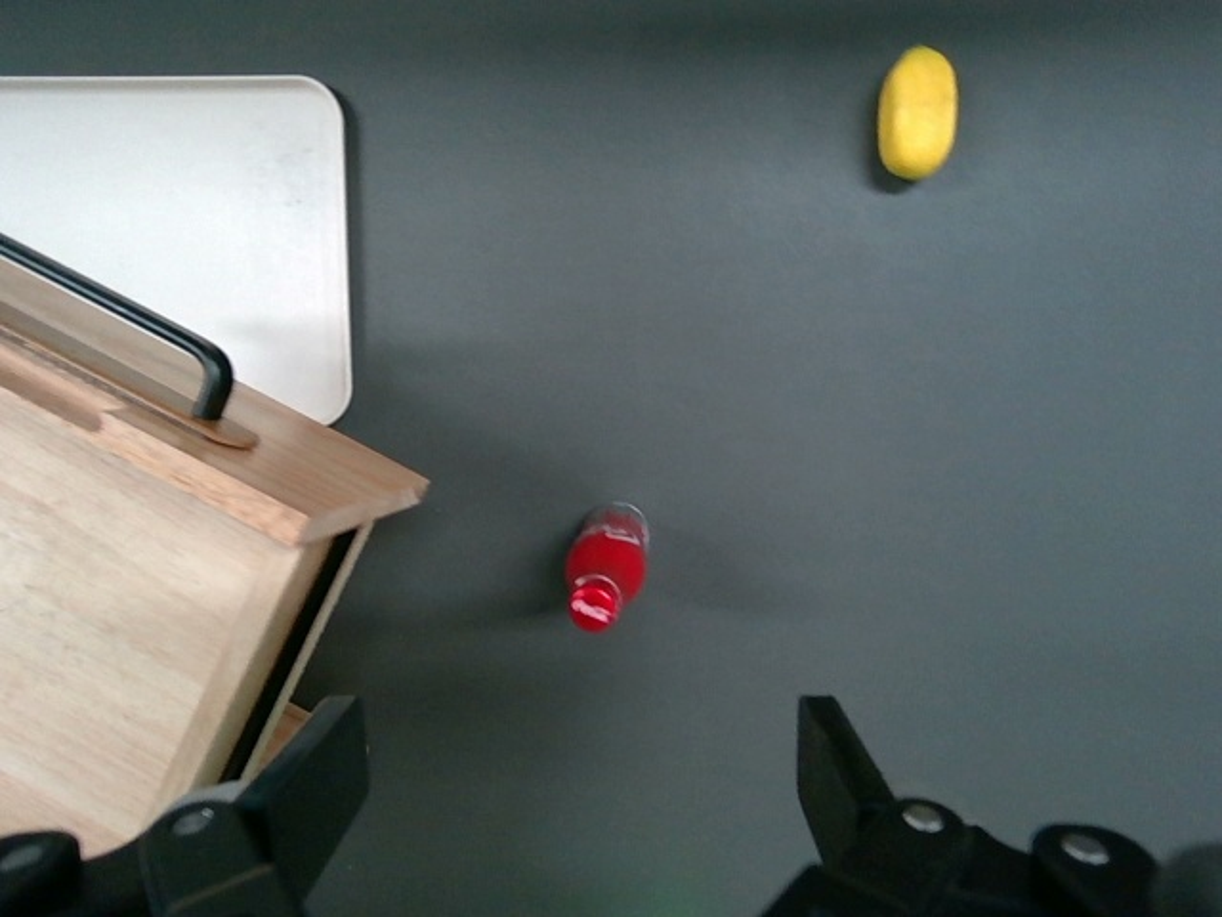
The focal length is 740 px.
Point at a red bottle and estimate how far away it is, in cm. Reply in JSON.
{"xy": [604, 568], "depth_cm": 46.2}
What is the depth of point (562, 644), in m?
0.617
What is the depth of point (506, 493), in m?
0.603
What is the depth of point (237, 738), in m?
0.308
